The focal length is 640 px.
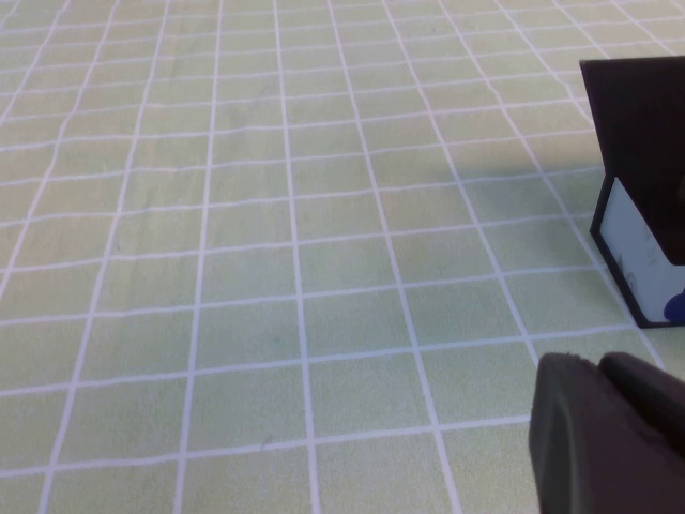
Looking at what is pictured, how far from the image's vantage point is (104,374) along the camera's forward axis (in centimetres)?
28.6

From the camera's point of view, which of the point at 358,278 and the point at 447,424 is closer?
the point at 447,424

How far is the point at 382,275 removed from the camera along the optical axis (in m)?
0.322

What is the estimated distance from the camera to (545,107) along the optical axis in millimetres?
432

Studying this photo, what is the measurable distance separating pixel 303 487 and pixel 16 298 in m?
0.182

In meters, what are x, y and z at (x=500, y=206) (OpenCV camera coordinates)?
(0.089, -0.033, 0.358)

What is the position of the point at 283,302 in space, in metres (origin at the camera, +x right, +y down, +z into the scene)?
(-0.027, 0.018, 0.313)

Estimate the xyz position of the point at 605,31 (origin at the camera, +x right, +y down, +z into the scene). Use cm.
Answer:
(20.9, -18.4, 51.1)

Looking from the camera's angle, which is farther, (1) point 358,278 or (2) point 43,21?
(2) point 43,21

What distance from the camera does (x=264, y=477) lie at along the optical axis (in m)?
0.245

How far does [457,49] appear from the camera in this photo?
1.654ft

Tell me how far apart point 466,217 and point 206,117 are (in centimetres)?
20.3

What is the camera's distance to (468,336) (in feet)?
0.951

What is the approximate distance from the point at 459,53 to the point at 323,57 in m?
0.105

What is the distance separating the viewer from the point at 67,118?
45.8 cm

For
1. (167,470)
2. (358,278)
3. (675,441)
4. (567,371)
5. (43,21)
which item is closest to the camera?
(675,441)

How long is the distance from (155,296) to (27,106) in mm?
242

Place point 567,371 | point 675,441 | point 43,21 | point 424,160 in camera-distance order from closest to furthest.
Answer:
point 675,441 < point 567,371 < point 424,160 < point 43,21

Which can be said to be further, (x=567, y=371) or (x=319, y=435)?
(x=319, y=435)

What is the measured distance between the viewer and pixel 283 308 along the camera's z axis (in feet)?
1.015

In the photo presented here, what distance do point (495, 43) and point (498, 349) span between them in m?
0.312

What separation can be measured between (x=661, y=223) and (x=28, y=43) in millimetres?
518

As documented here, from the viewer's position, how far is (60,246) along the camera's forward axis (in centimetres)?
35.3
